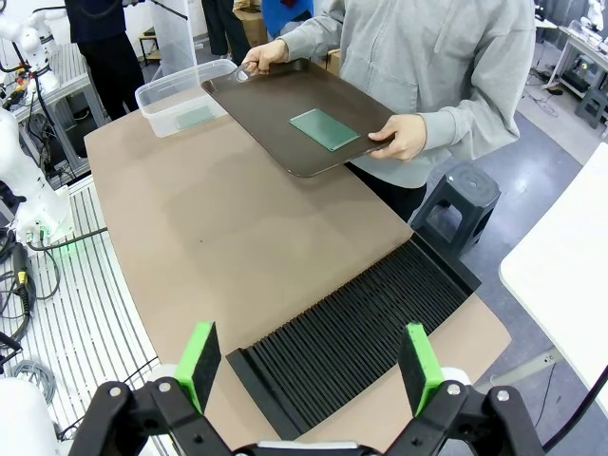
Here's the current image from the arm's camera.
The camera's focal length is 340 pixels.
At what distance from the camera does the point at column 234, row 19 appear? Roughly is fine. Don't use digits.
Answer: Eighty-eight inches.
At what distance from the camera does the point at column 271, row 181 appear? Roughly is fine. Don't use digits.
Answer: Thirty-two inches.
At what distance from the camera does the point at column 455, row 72 appear? Roughly is fine. Don't use digits.
Answer: Twenty-three inches.
At what distance from the camera does the point at column 231, row 240 appear? Roughly is fine. Don't use digits.
Answer: Twenty-eight inches.
At what distance from the camera does the point at column 479, row 142 appear? Roughly is fine. Don't use digits.
Answer: Twenty-four inches.
At what distance from the camera does the point at column 255, row 191 appear? Roughly is fine. Don't use digits.
Answer: Thirty-two inches.
